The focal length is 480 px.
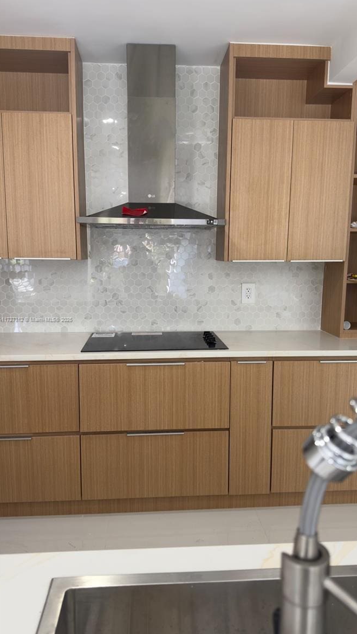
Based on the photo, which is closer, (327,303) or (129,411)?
(129,411)

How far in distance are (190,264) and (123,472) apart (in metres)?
1.34

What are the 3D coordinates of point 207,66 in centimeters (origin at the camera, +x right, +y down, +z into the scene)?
(18, -155, 296)

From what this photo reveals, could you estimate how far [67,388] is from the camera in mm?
2531

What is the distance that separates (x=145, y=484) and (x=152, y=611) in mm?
1872

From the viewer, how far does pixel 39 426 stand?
2557mm

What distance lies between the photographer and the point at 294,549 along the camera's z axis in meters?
0.56

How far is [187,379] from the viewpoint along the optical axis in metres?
2.58

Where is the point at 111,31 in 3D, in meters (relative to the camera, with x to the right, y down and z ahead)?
(-0.35, -1.49, 2.50)

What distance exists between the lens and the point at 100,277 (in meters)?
3.08

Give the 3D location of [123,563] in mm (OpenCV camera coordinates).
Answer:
(-100, 451, 870)

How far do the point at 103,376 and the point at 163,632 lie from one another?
69.9 inches

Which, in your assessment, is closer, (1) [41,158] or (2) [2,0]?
(2) [2,0]

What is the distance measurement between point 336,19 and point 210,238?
133 centimetres

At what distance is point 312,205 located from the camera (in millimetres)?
2779

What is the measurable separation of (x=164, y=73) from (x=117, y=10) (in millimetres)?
484

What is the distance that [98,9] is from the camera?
2268mm

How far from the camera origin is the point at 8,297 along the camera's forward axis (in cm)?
305

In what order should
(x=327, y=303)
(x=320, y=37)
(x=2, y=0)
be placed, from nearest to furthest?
(x=2, y=0) → (x=320, y=37) → (x=327, y=303)

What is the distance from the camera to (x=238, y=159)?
2.72 m

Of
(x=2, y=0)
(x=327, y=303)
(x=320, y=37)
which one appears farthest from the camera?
(x=327, y=303)

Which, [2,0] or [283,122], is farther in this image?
[283,122]

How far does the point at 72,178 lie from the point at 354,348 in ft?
6.02
